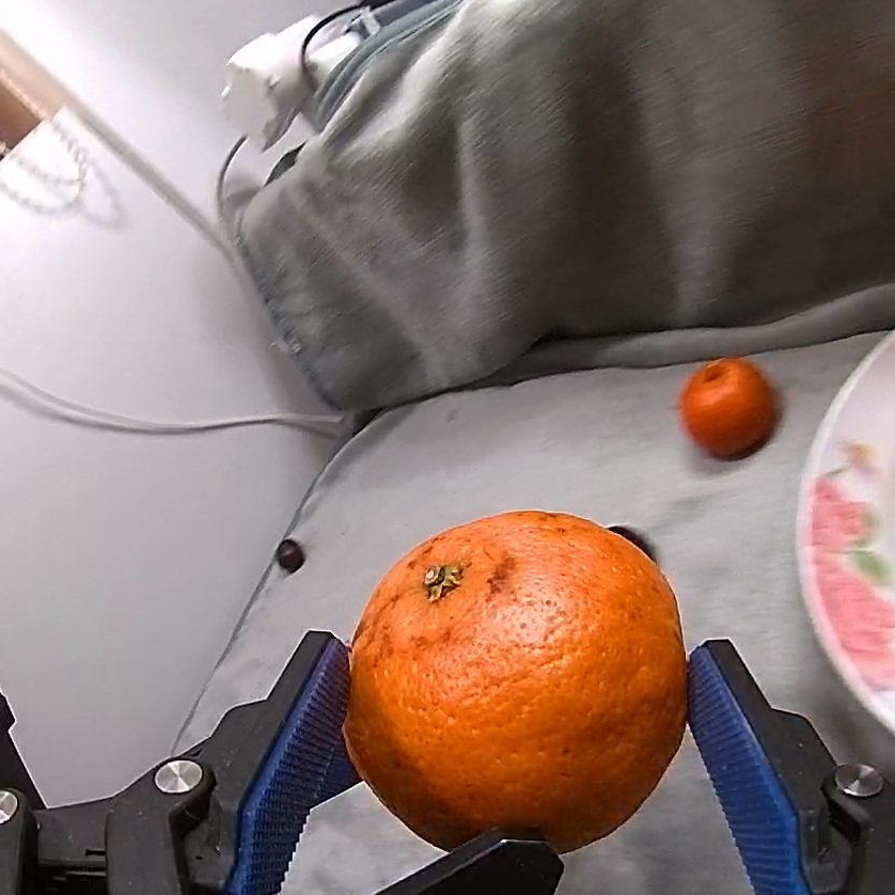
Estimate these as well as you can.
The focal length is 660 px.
<question>When the large orange at column 517, row 681 is pulled away from the loose mandarin at column 727, row 408, which side of the large orange at column 517, row 681 goes first, right or left?
Options: right | left</question>
<answer>left</answer>
<question>If the floral plate at column 859, row 617 were pushed to the left in the image, would it end up nearer the photo's centre?
Options: yes | no</question>
<answer>yes</answer>
<question>Left or right: which direction should I push the floral plate at column 859, row 617 to widen its gap from the photo's centre line?
Options: right | left</question>
<answer>right</answer>
<question>Treated as a south-up map, would the large orange at column 517, row 681 lie to the south of the loose mandarin at column 727, row 408?
Options: yes | no</question>
<answer>no</answer>
<question>For the loose mandarin at column 727, row 408 to come early in a sideways sweep across the picture, which side should the sweep start on, right or left?
Options: right | left</question>
<answer>right</answer>
